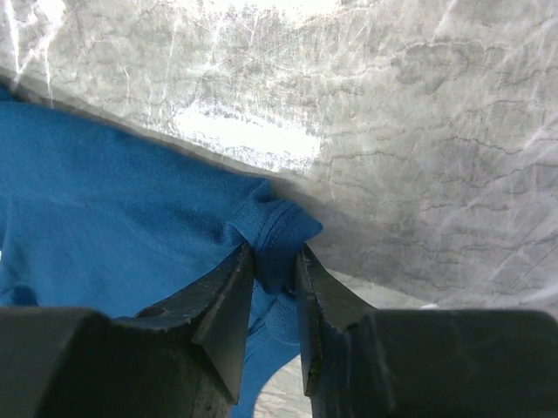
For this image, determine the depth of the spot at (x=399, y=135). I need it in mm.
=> 112 millimeters
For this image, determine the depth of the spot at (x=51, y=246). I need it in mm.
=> 223 millimeters
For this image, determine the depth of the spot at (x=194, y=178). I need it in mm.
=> 148 millimeters
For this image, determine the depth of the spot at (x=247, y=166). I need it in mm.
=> 141 millimeters
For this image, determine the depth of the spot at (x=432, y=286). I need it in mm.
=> 133 millimeters
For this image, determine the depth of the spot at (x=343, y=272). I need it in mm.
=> 147 millimeters
